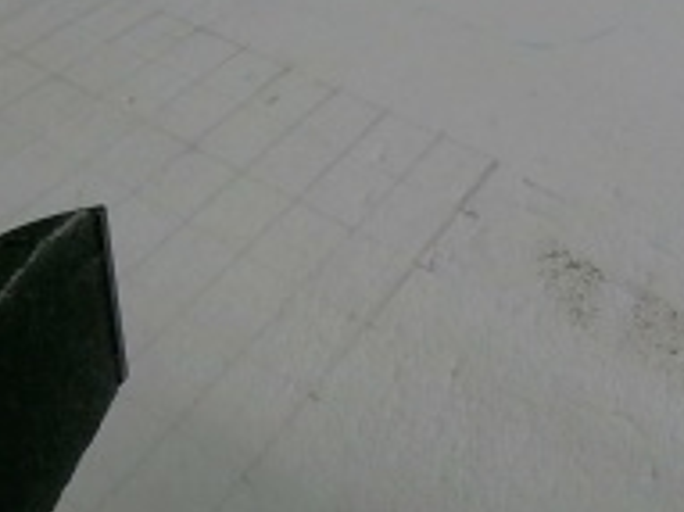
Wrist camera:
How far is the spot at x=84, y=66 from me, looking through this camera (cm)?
~25.7 cm
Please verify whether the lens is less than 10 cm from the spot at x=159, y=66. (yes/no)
no
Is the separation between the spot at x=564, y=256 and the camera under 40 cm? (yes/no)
yes
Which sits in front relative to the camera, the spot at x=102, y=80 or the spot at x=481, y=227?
the spot at x=481, y=227
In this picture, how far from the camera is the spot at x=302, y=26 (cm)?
~27.4 cm
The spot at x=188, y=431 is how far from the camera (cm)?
~17.3 cm
